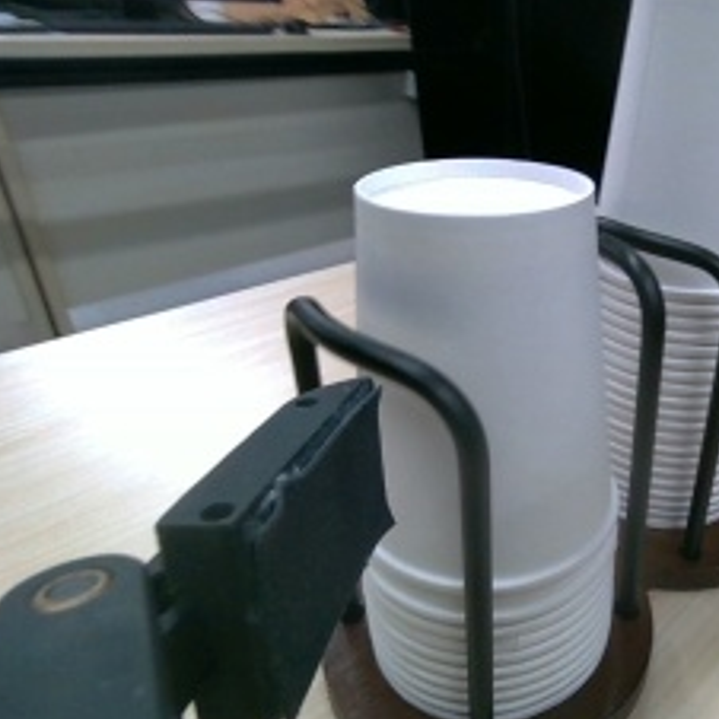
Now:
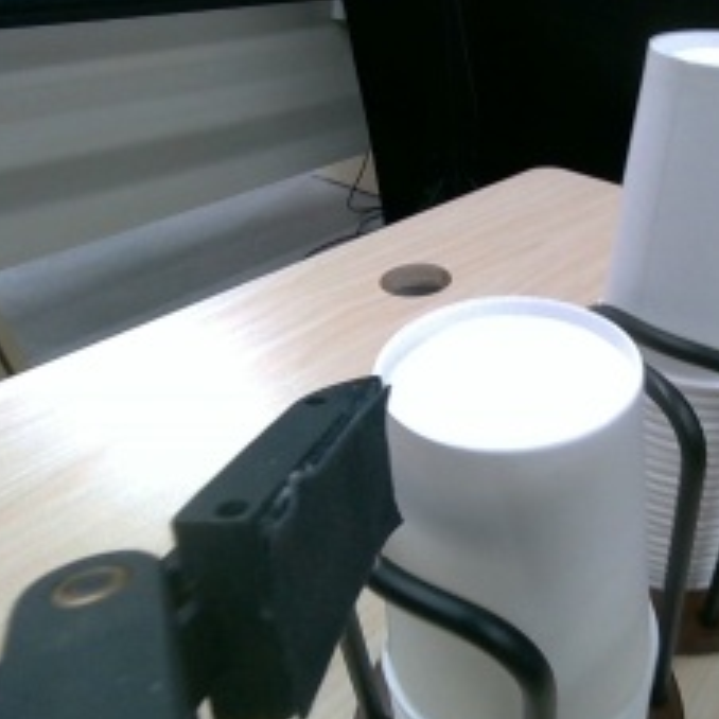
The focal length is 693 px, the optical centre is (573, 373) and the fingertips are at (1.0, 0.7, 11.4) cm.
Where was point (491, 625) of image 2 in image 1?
[442, 386]
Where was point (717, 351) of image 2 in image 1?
[688, 243]
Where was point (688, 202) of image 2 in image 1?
[665, 111]
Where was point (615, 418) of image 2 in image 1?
[559, 207]
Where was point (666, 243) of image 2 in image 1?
[647, 152]
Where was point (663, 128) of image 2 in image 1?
[642, 47]
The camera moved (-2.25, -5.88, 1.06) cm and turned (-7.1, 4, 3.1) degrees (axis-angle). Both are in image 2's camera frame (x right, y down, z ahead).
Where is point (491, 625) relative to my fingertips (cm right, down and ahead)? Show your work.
Same point in image 1: (442, 386)
Lens distortion: small
With the camera's turn undone = (442, 386) rotated by (7.1, -4, -3.1) degrees = (389, 308)
Parallax in y = 308 - 625 = -317 px
Pixels from centre = 308 - 373 = -65 px
Depth = (focal length * move down - pixels from centre * move ahead) / parallax = (693 * (-5.88) - (-65) * 1.06) / (-317) = (-4074.84 - (-68.9)) / (-317) = -4005.94 / (-317) = 12.6 cm
Right of the camera = (x - centre x) * depth / focal length = (491 - 573) * 12.6 / 693 = -1.5 cm
Down from the camera = (y - centre y) * depth / focal length = (625 - 373) * 12.6 / 693 = 4.6 cm
From the fingertips = (right, down, depth) - fingertips = (-1.5, 4.6, 12.6) - (1.0, 0.7, 11.4) = (-2.5, 3.9, 1.2) cm
If I closed now, would that point be between the fingertips? no
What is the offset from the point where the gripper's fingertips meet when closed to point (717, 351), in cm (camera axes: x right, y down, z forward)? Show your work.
Same point in image 1: (688, 243)
Lens distortion: small
With the camera's turn undone = (688, 243) rotated by (7.1, -4, -3.1) degrees = (632, 148)
Parallax in y = 148 - 351 = -203 px
Pixels from centre = 148 - 373 = -225 px
Depth = (focal length * move down - pixels from centre * move ahead) / parallax = (693 * (-5.88) - (-225) * 1.06) / (-203) = (-4074.84 - (-238.5)) / (-203) = -3836.34 / (-203) = 18.9 cm
Right of the camera = (x - centre x) * depth / focal length = (717 - 573) * 18.9 / 693 = 3.9 cm
Down from the camera = (y - centre y) * depth / focal length = (351 - 373) * 18.9 / 693 = -0.6 cm
From the fingertips = (right, down, depth) - fingertips = (3.9, -0.6, 18.9) - (1.0, 0.7, 11.4) = (2.9, -1.3, 7.5) cm
If I closed now, would that point be between the fingertips? no
